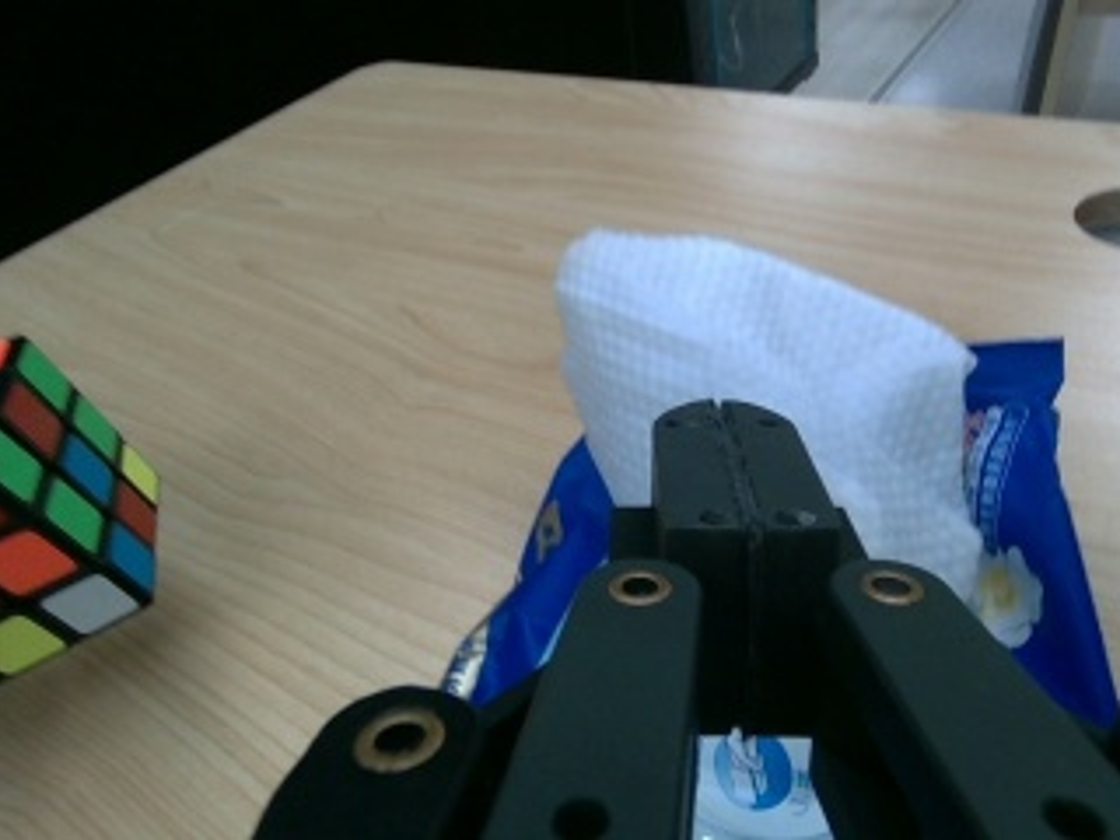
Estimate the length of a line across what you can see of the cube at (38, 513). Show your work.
Actual span ≈ 7.6 cm
Endpoints: (38, 348), (38, 663)
Span in the image = 663 - 348 = 315 px
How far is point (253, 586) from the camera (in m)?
0.240
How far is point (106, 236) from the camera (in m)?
0.442
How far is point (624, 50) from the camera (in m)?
1.320
